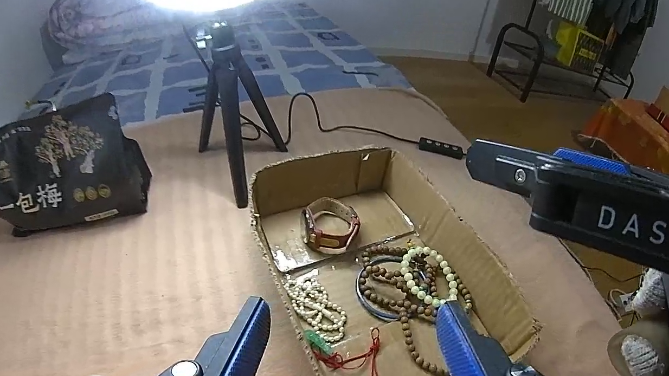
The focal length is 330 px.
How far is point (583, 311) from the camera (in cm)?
31.3
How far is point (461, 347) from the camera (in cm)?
8.6
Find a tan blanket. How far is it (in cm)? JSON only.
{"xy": [116, 299], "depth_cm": 25.6}
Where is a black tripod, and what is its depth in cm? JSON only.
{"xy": [230, 67], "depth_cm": 30.6}
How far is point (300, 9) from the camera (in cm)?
114.7
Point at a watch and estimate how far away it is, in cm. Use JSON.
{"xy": [329, 243], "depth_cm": 31.0}
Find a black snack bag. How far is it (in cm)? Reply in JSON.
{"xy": [95, 180], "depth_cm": 28.0}
